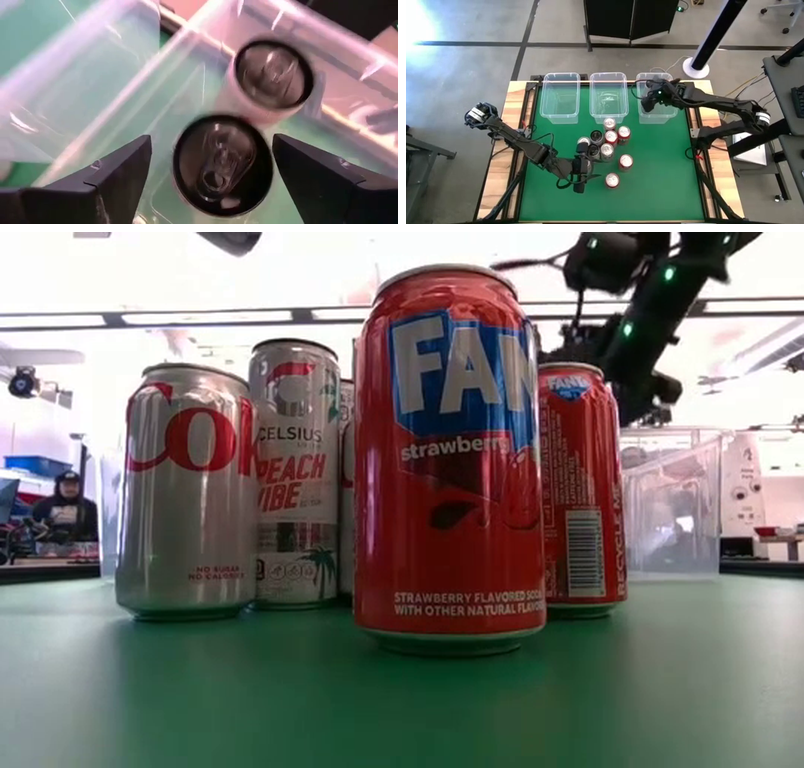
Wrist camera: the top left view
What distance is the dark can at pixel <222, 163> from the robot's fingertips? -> 1.2 centimeters
